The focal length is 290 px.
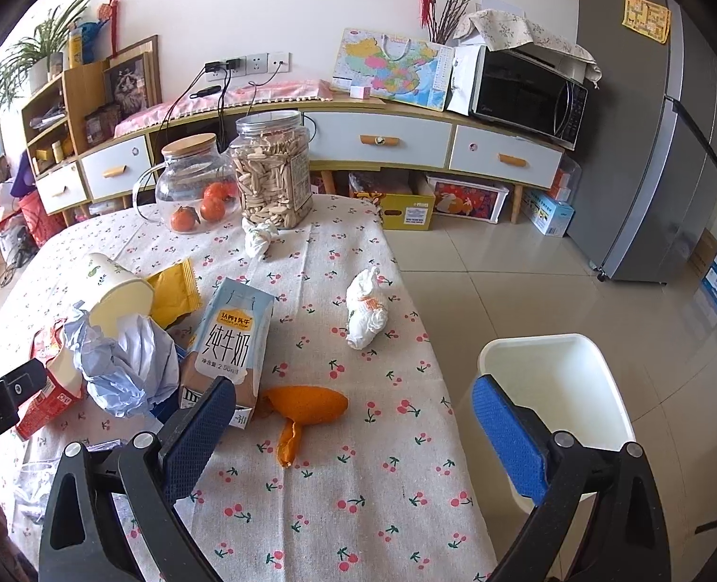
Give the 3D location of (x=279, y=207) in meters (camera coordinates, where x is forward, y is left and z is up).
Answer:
(0.362, 0.103, 0.110)

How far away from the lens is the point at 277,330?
0.851 feet

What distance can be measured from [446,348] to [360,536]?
542mm

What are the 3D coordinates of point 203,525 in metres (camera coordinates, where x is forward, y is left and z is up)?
(0.128, 0.105, -0.159)

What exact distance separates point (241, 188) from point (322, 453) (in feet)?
1.064

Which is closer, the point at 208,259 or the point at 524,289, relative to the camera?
the point at 208,259

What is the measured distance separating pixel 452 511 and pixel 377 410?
0.327ft

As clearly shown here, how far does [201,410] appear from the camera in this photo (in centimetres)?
7.9

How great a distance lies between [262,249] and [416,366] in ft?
0.697

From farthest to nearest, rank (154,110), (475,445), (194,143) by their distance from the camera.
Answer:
(154,110) → (475,445) → (194,143)

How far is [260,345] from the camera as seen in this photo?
0.202 meters

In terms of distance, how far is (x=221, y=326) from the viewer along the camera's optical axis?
0.197 m

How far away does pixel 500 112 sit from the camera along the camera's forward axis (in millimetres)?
721

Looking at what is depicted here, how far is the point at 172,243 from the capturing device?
1.157ft

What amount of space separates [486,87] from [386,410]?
3.019 feet

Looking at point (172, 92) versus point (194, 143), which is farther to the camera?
point (172, 92)

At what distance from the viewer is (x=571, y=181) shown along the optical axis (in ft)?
3.109

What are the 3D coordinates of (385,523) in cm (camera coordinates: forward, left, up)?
(14.9, -1.9, -15.5)

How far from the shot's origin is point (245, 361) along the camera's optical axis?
182 millimetres

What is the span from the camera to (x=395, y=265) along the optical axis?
0.347 meters

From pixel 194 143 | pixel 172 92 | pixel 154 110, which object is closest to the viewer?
pixel 194 143

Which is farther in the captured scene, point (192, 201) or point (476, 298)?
point (476, 298)

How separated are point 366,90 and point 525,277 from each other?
809 mm
